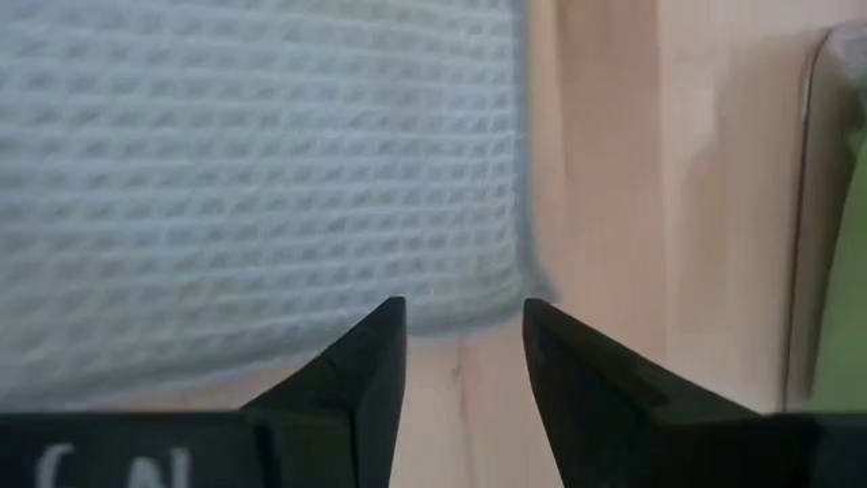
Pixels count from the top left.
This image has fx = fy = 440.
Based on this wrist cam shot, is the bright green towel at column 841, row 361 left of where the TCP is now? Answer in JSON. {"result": false}
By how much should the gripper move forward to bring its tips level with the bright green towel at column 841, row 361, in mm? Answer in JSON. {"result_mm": 75}
